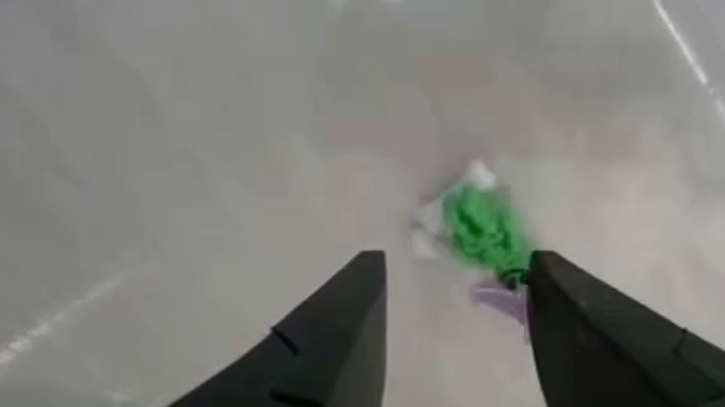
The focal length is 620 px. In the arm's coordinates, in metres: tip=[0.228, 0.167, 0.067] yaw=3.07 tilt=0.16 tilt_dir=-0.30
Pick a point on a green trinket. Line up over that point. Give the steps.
Green trinket: pixel (475, 230)
Going straight down, the gripper lands at: (490, 168)
Error right in the image ≈ -0.004 m
Error up in the image ≈ -0.015 m
Image right, in the arm's axes = (cos(yaw), sin(yaw)) = (cos(3.07), sin(3.07)) = (-0.997, 0.072)
Image up, in the arm's axes = (-sin(yaw), cos(yaw)) = (-0.072, -0.997)
Move = error right × image right + error up × image up = -0.004 × (-0.997, 0.072) + (-0.015) × (-0.072, -0.997) = (0.005, 0.015) m
New position = tip + move = (0.228, 0.167) + (0.005, 0.015) = (0.233, 0.182) m
Distance to move = √(0.005² + 0.015²) = 0.016 m
Already lined up (within 0.02 m)? 0.016 < 0.02, so yes
